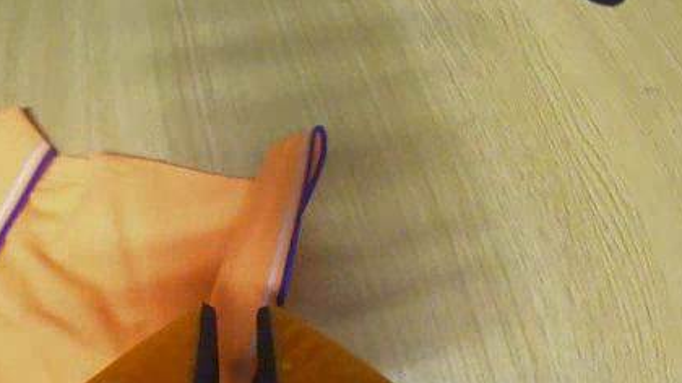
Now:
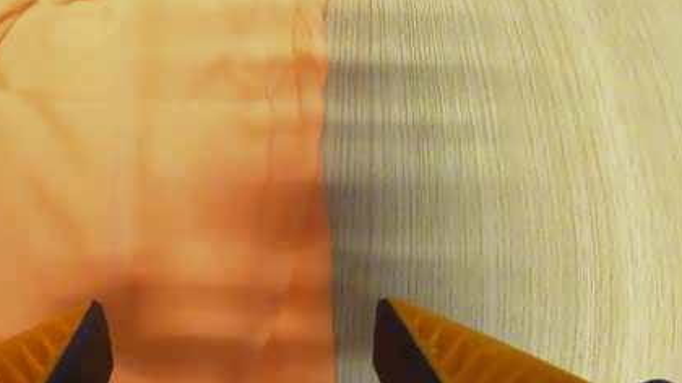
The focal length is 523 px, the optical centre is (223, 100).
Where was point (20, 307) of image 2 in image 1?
out of view
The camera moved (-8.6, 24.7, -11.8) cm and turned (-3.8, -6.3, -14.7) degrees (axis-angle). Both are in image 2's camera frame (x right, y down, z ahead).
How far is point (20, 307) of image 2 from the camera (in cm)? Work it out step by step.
Same point in image 1: out of view, so can't triangulate
Estimated depth ≈ 21.8 cm
